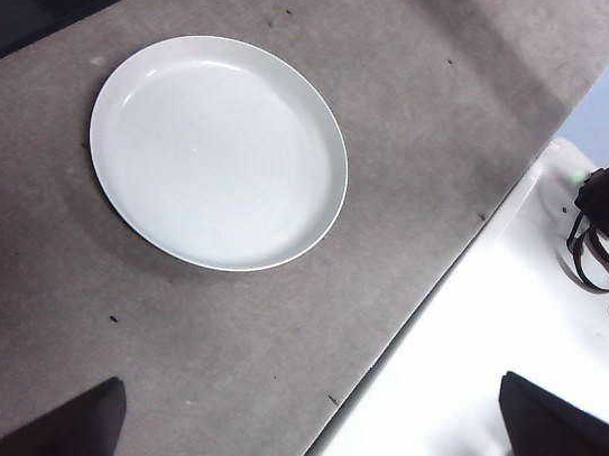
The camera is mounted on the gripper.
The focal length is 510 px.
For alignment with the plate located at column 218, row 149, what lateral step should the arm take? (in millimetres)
left by 74 mm
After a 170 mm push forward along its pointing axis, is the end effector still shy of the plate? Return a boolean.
true
